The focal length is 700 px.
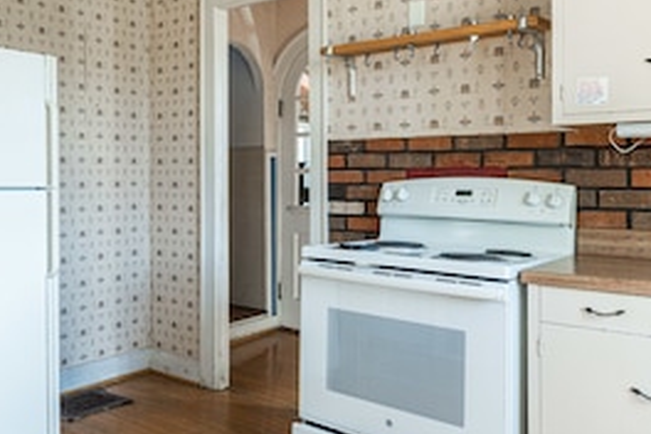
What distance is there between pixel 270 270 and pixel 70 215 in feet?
7.58

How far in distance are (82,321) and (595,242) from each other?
257 cm

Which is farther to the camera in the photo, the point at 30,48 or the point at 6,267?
the point at 30,48

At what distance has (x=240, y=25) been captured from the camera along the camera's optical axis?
17.7 feet

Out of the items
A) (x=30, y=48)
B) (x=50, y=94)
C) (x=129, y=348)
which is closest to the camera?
(x=50, y=94)

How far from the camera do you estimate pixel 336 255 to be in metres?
2.65

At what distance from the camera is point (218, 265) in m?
3.87

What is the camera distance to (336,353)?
8.59 ft

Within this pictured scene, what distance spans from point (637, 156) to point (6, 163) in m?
2.24

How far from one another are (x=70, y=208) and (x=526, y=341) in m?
2.44

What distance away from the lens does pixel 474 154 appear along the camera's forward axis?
2974 millimetres

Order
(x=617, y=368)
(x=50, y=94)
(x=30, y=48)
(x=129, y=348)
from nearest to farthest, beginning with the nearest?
(x=617, y=368) → (x=50, y=94) → (x=30, y=48) → (x=129, y=348)

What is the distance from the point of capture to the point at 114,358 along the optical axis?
3.96 meters

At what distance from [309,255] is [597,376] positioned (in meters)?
1.01

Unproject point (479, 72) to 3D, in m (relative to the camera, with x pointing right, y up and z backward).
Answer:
(0.58, 0.58, -2.96)

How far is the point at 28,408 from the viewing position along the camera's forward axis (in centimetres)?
262

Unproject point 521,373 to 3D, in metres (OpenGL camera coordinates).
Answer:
(0.56, -0.47, -2.32)

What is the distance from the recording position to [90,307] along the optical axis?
3.81 metres

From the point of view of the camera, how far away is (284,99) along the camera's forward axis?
576 centimetres

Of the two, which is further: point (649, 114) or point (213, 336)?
point (213, 336)

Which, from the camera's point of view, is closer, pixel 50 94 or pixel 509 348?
pixel 509 348

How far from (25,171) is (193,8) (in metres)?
1.73

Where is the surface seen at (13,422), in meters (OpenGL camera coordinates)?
(-1.21, -0.80, -2.56)
